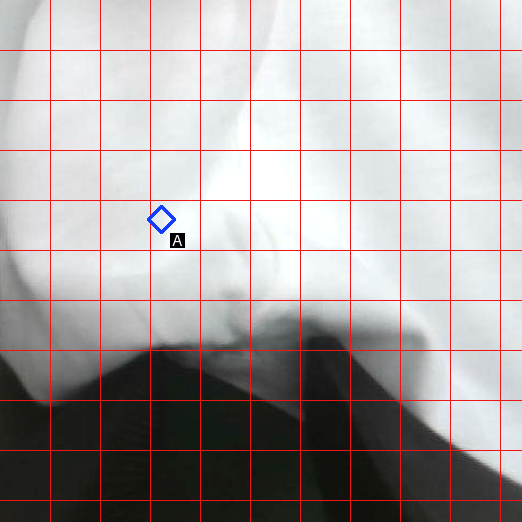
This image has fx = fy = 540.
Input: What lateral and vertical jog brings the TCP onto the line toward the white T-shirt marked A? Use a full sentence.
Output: To line the gripper up with the white T-shirt marked A, it should move 0.02 meters to the left and 0.04 meters up.
